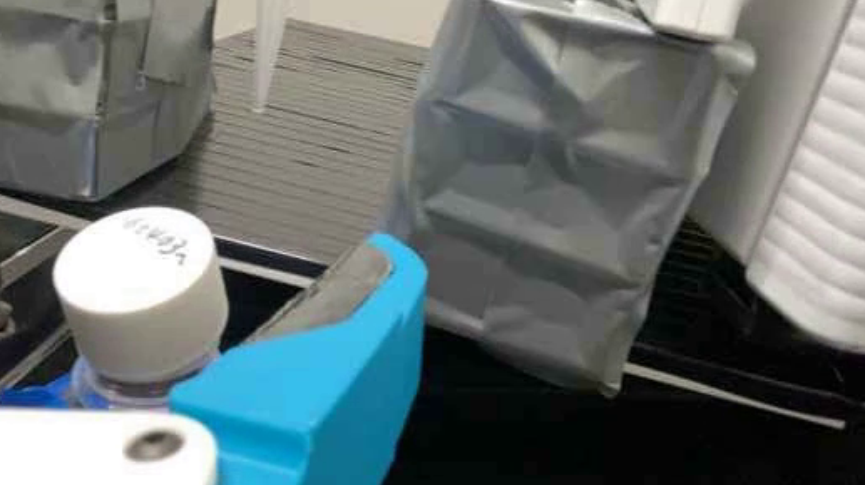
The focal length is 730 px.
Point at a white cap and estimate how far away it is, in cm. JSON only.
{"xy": [139, 280], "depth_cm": 18.0}
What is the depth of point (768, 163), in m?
0.229
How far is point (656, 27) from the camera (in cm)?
19.6
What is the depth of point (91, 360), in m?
0.184
